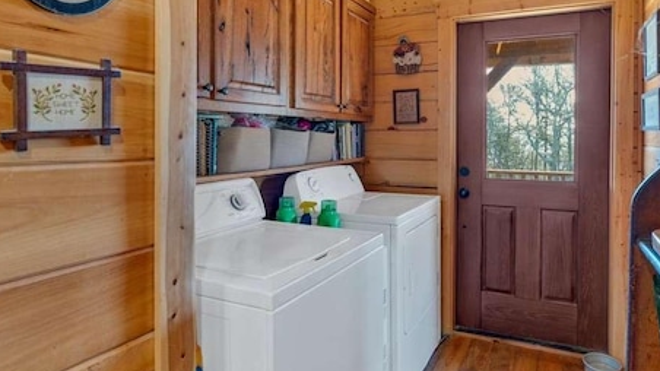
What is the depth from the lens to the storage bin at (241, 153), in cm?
180.3
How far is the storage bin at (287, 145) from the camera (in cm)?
211.3
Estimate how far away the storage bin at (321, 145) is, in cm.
237.9
